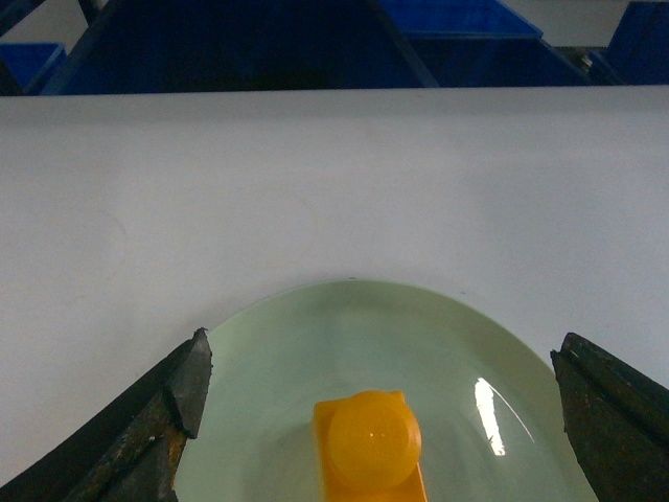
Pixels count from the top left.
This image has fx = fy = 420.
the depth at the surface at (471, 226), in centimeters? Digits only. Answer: 24.5
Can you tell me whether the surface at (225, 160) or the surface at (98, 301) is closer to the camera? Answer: surface at (98, 301)
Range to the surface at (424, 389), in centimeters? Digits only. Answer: 18.4
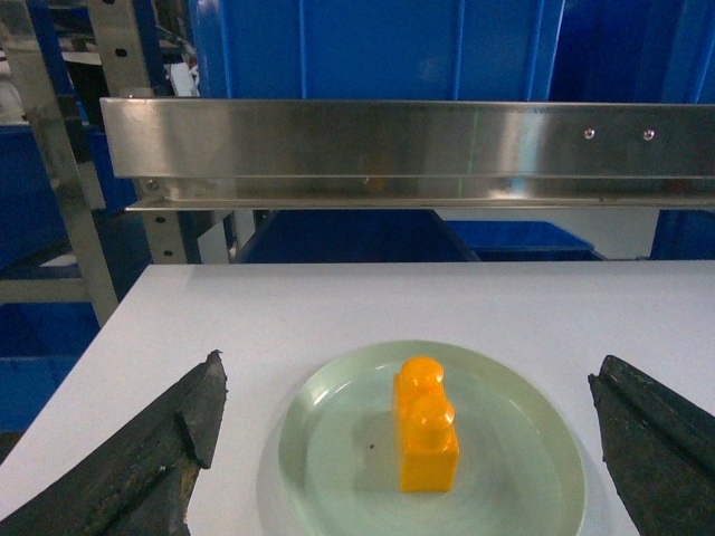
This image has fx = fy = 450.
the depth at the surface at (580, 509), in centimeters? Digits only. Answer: 23.8
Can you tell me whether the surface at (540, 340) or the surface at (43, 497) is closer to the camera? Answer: surface at (43, 497)
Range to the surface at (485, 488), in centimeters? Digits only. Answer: 26.7
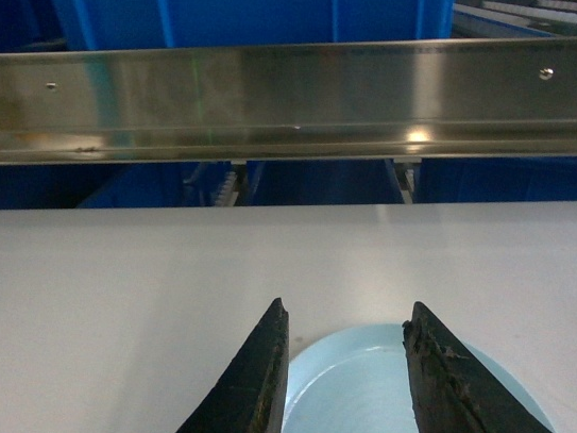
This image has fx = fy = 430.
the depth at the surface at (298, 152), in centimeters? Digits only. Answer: 40.4
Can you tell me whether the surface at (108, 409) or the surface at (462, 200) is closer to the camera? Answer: surface at (108, 409)
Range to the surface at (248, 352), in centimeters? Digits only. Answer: 8.0
